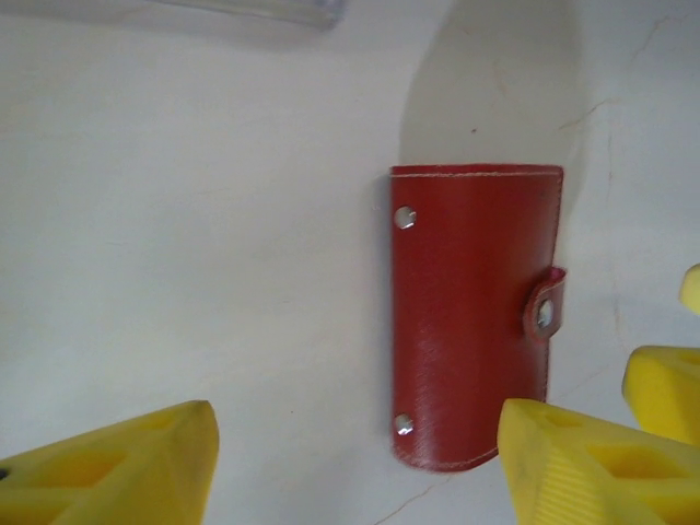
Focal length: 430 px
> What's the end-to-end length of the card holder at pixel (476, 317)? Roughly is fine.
It's about 10 centimeters long.
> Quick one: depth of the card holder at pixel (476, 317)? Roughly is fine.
Looks like 14 centimeters.
